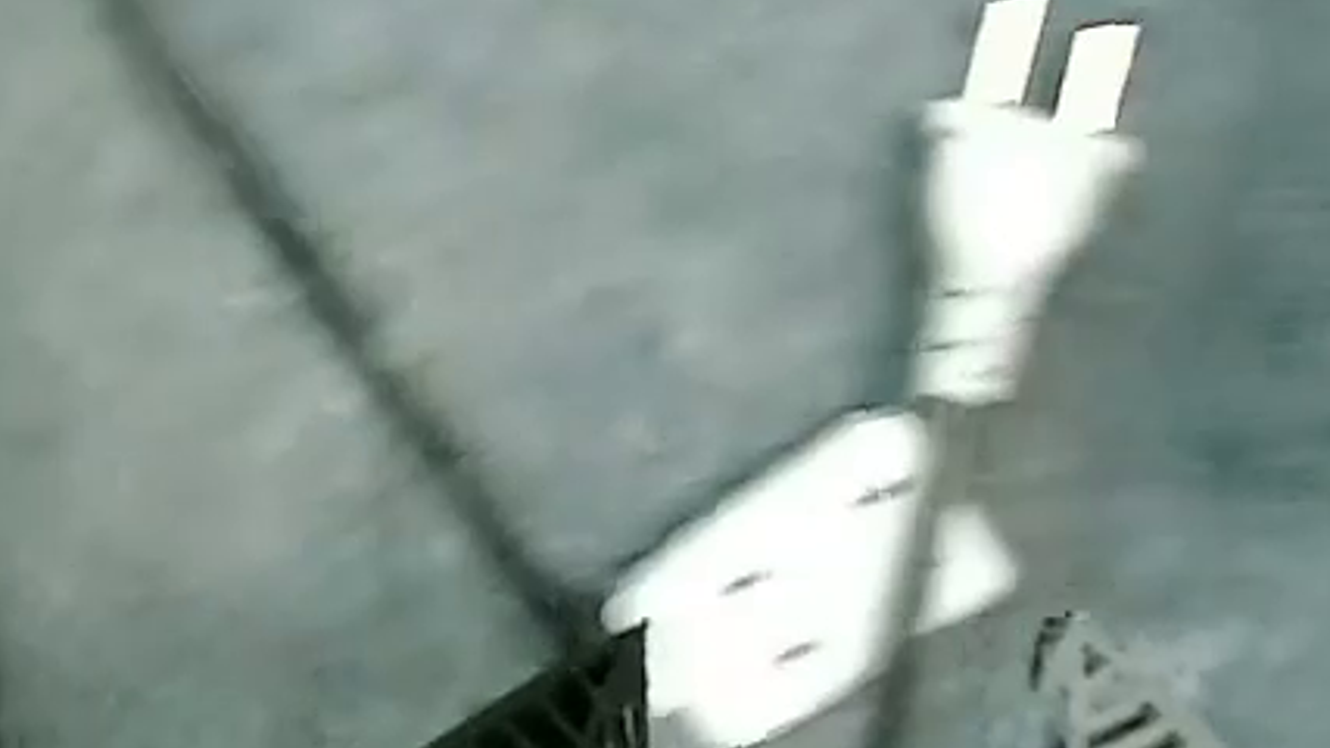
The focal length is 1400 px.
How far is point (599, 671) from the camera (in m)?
0.126
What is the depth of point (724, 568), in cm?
19.1
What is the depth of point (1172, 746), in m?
0.105
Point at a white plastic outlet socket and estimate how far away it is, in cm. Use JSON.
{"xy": [761, 606], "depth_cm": 19.1}
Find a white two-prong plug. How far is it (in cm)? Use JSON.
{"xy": [1023, 179], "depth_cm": 18.3}
